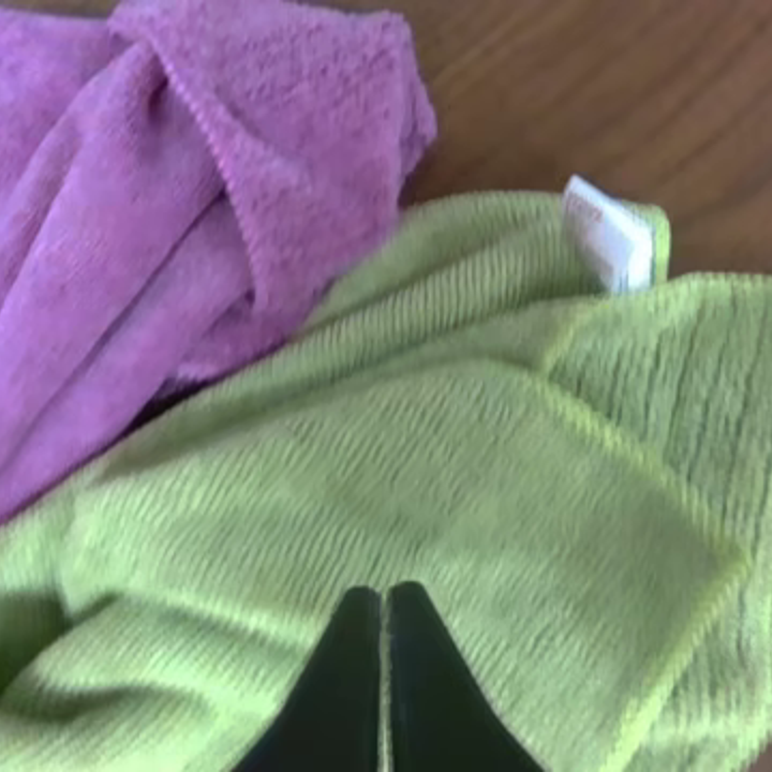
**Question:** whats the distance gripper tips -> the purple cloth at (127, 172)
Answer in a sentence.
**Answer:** The Euclidean distance from the gripper fingertips to the purple cloth is 112 mm.

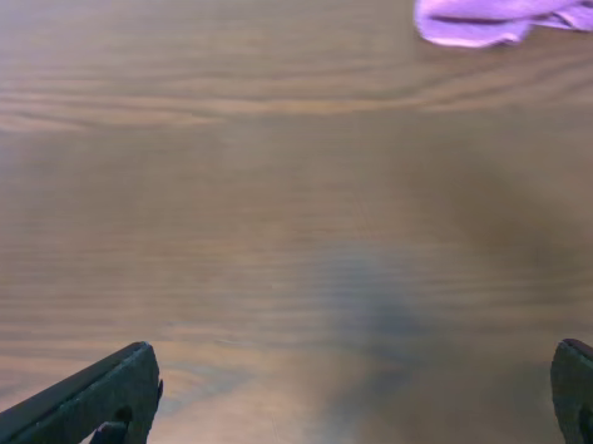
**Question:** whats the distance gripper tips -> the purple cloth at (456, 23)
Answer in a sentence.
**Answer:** The Euclidean distance from the gripper fingertips to the purple cloth is 315 mm.

